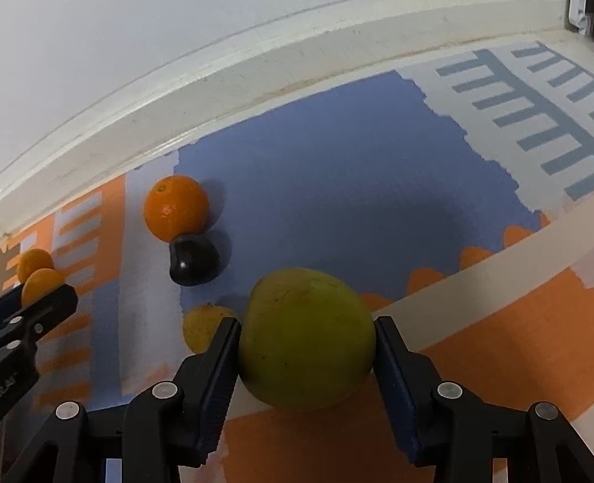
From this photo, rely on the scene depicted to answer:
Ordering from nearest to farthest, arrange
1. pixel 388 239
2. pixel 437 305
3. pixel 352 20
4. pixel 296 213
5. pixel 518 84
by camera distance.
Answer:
pixel 437 305 < pixel 388 239 < pixel 296 213 < pixel 518 84 < pixel 352 20

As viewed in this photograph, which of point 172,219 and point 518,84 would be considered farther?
point 518,84

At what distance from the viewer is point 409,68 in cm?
24.7

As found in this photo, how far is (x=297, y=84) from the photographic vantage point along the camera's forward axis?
267 mm

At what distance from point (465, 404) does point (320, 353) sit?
4.1 centimetres

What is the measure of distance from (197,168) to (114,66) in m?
0.118

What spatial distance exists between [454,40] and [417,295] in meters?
0.267

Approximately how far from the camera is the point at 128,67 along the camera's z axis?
22.9 cm

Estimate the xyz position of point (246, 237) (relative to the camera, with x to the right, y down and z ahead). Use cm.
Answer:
(-2.8, -0.2, 18.8)

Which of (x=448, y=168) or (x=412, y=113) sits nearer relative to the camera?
(x=448, y=168)

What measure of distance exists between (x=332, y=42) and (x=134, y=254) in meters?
0.223

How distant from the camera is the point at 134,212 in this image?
0.228 meters

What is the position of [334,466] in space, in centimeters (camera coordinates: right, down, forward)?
(1.4, 8.6, 11.0)

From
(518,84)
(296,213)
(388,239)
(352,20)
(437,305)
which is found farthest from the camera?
(352,20)

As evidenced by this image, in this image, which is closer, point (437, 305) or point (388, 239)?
point (437, 305)

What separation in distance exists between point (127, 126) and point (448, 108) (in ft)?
0.833

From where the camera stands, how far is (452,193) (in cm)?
17.0

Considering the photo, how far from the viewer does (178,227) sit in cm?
18.0

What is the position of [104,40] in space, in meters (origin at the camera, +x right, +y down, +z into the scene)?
(-0.153, -0.156, 0.203)

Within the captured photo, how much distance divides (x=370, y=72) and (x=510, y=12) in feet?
0.622

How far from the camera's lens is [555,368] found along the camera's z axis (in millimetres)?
104

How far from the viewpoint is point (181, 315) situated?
168mm

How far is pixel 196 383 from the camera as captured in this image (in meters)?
0.079
